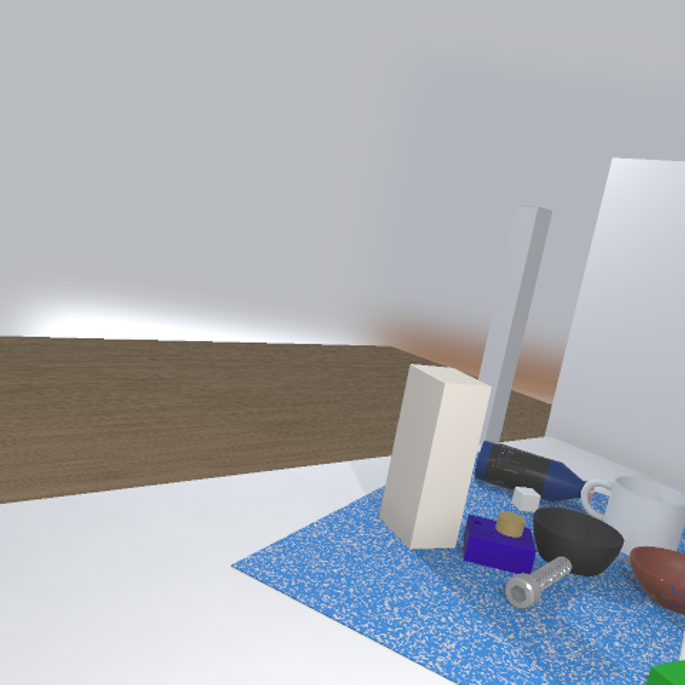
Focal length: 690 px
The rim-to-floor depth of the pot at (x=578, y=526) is 3.6 cm.
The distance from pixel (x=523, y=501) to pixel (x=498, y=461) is 7.8 cm.
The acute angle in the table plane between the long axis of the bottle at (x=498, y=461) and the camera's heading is 69°.
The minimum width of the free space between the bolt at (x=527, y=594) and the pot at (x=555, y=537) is 1.0 cm.
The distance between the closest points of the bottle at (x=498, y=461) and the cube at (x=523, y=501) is 1.7 cm.
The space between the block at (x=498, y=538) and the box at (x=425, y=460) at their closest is 0.9 cm.
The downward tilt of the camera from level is 10°.
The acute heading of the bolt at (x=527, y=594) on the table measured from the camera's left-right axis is 49°.
